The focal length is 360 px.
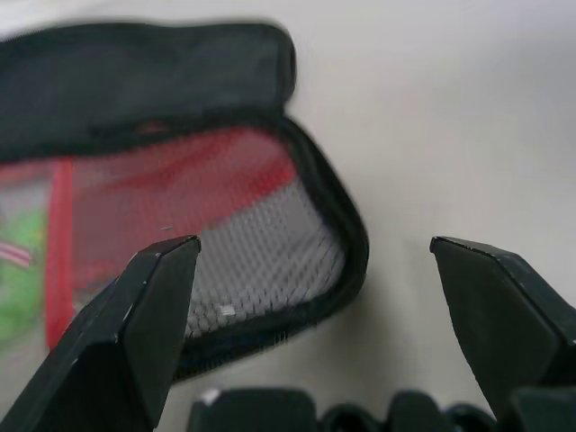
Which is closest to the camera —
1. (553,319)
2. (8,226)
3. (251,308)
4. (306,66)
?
(553,319)

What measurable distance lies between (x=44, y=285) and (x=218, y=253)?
74mm

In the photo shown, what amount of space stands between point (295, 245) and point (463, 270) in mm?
67

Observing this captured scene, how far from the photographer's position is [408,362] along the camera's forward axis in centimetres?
10.8

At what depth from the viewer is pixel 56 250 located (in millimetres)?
155

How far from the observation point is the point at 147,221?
149 millimetres

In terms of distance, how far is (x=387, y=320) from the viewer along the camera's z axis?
0.386 ft

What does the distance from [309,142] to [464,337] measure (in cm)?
11.3

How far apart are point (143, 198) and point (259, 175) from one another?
0.053 m

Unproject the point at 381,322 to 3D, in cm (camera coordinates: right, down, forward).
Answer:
(3.1, 3.5, 11.7)

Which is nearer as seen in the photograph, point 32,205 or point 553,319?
point 553,319

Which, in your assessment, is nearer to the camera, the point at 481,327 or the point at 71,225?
the point at 481,327

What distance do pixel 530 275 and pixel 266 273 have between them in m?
0.085

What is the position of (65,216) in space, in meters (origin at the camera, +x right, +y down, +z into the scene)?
(-0.106, -0.001, 0.167)

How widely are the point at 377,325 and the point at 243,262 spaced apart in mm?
55

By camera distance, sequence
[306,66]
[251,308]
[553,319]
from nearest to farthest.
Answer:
1. [553,319]
2. [251,308]
3. [306,66]

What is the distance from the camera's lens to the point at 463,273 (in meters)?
0.087

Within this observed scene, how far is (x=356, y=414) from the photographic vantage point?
6.1 cm

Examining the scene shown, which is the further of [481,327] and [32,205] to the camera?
[32,205]

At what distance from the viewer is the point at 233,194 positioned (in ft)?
0.528

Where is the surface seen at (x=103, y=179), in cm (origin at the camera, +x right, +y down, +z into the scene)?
(-9.1, -1.9, 17.4)

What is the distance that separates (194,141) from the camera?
183 mm

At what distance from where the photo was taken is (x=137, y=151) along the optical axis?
0.593ft
